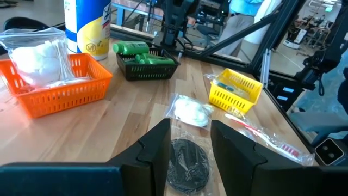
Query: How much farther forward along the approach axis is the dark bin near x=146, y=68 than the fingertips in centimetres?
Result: 33.9
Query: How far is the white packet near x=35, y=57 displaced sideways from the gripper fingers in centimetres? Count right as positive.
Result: -24.8
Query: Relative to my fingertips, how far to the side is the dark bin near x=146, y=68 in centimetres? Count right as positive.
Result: -8.1
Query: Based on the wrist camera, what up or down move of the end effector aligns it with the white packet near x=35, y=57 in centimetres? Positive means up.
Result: 2.1
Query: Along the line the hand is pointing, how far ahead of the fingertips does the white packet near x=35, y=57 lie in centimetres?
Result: 20.5
